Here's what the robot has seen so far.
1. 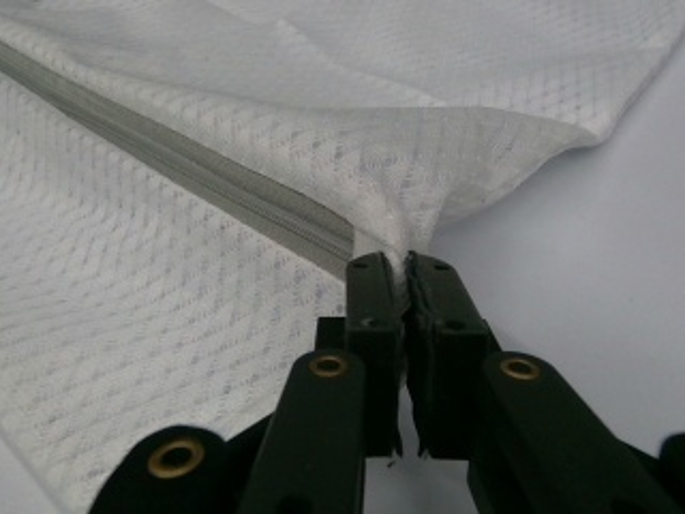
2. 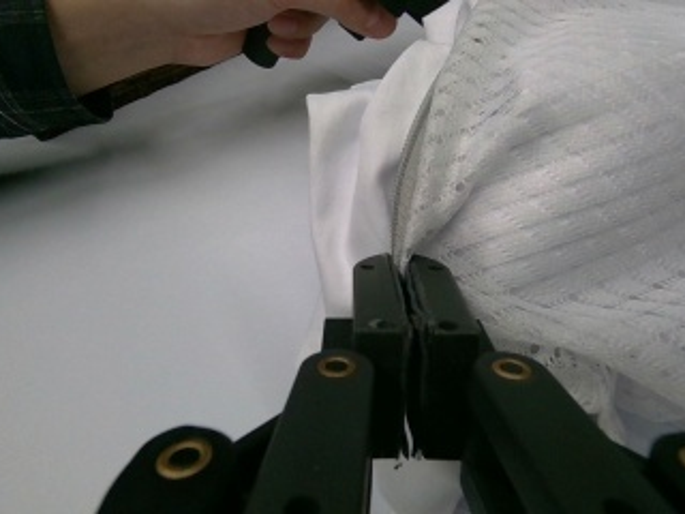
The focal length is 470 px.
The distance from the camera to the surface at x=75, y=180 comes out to 300 mm.
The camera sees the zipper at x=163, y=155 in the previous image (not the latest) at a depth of 166 mm.
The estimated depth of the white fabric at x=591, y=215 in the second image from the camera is 102 mm.
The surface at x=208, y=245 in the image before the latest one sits 147 mm from the camera.
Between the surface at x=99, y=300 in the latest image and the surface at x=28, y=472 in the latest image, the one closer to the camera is the surface at x=28, y=472 in the latest image.
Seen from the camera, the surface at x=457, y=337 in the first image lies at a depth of 72 mm.
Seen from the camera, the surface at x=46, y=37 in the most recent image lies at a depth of 241 mm.
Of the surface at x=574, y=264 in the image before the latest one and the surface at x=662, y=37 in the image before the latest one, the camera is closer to the surface at x=574, y=264 in the image before the latest one.
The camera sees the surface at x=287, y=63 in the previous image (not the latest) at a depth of 222 mm.
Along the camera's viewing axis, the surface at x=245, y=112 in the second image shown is 321 mm out.
